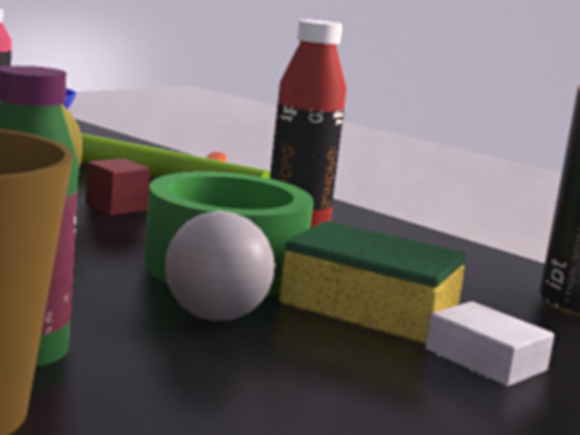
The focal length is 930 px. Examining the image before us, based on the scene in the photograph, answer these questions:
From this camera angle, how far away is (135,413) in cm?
38.2

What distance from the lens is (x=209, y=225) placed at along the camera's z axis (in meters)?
0.467

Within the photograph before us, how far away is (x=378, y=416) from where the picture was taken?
40.7 centimetres

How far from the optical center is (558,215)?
1.822ft

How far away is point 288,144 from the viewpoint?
2.149 ft
